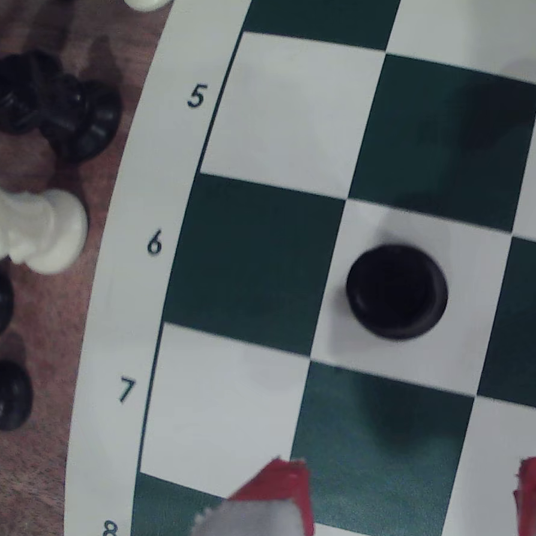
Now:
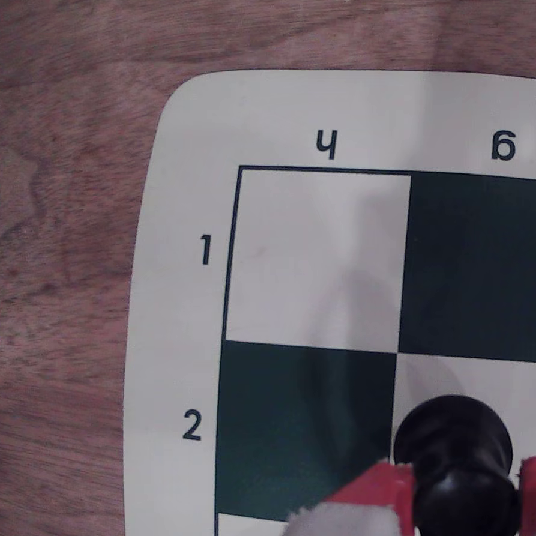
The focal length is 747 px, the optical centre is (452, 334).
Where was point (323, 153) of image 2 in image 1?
out of view
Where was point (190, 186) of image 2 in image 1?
out of view
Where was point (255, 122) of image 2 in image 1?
out of view
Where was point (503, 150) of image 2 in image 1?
out of view
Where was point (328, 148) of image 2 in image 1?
out of view
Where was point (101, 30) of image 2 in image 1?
out of view
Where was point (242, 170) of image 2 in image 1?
out of view
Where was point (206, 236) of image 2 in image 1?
out of view
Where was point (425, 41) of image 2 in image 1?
out of view
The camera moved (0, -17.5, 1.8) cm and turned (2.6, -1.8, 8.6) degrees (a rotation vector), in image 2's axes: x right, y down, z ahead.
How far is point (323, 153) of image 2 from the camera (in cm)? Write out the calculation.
Same point in image 1: out of view, so can't triangulate
Estimated depth ≈ 15.3 cm
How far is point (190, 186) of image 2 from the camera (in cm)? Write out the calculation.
Same point in image 1: out of view, so can't triangulate
Estimated depth ≈ 15.3 cm
